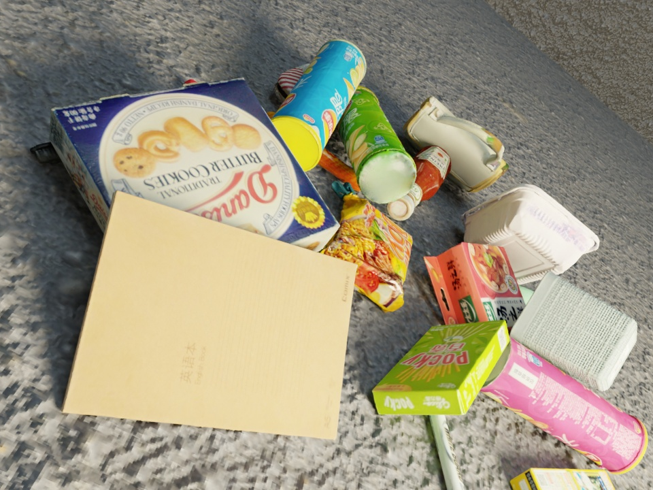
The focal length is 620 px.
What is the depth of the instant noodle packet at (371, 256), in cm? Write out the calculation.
Opposite edges: (348, 192), (394, 311)
Physical size ≈ 14.3 cm
Apparent size = sqrt((394 - 348)^2 + (311 - 192)^2) = 128 px
Distance = focal length * physical size / apparent size = 620 * 14.3 / 128 = 69.3 cm
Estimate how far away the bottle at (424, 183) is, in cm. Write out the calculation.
Opposite edges: (441, 148), (399, 221)
Physical size ≈ 11.8 cm
Apparent size = sqrt((441 - 399)^2 + (221 - 148)^2) = 84 px
Distance = focal length * physical size / apparent size = 620 * 11.8 / 84 = 87.1 cm
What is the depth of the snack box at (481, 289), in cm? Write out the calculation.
Opposite edges: (424, 257), (525, 306)
Physical size ≈ 13.7 cm
Apparent size = sqrt((525 - 424)^2 + (306 - 257)^2) = 112 px
Distance = focal length * physical size / apparent size = 620 * 13.7 / 112 = 75.8 cm
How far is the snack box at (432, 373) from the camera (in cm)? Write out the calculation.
Opposite edges: (377, 412), (505, 322)
Physical size ≈ 15.2 cm
Apparent size = sqrt((505 - 377)^2 + (412 - 322)^2) = 156 px
Distance = focal length * physical size / apparent size = 620 * 15.2 / 156 = 60.4 cm
